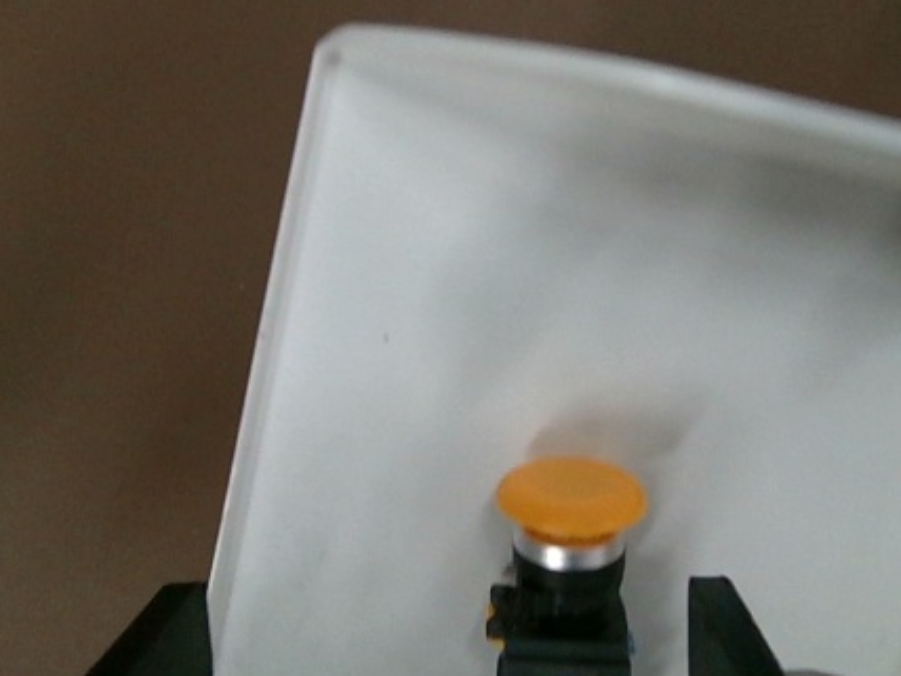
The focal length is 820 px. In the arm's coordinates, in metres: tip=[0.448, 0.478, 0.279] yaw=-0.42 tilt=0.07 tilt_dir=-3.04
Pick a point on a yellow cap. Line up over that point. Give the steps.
Yellow cap: pixel (571, 500)
Going straight down, the gripper lands at: (483, 451)
Gap right in the picture: about 0.025 m
Gap up in the picture: about -0.005 m
Picture right, in the arm's axes = (cos(yaw), sin(yaw)) = (cos(-0.42), sin(-0.42)) = (0.913, -0.408)
Picture up, in the arm's axes = (-sin(yaw), cos(yaw)) = (0.408, 0.913)
Move = gap right * picture right + gap up * picture up = 0.025 * (0.913, -0.408) + (-0.005) * (0.408, 0.913) = (0.021, -0.015) m
Goal = tip + move = (0.448, 0.478) + (0.021, -0.015) = (0.469, 0.463) m
Length of the move = sqrt(0.021^2 + (-0.015)^2) = 0.026 m
Already lined up (within 0.02 m)? 0.026 >= 0.02, so no
